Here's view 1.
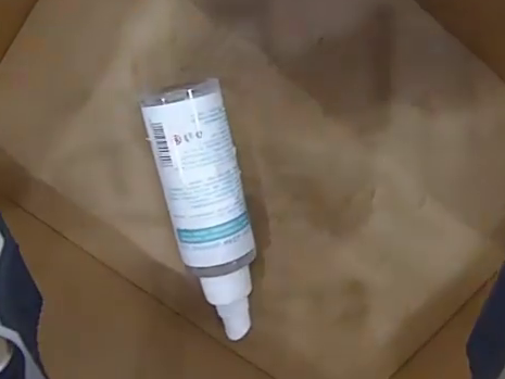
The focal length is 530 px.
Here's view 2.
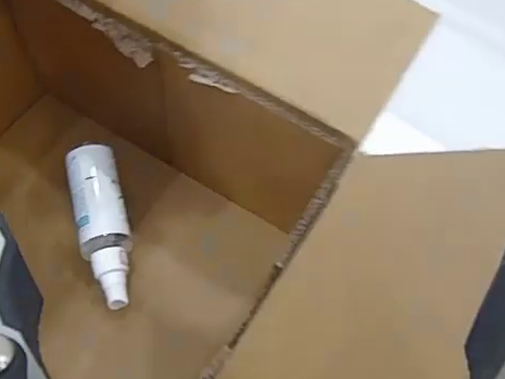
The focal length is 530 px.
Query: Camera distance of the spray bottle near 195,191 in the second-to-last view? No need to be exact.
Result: Maybe 25 cm.
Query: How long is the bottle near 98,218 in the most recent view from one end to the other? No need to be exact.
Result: It's about 13 cm long.
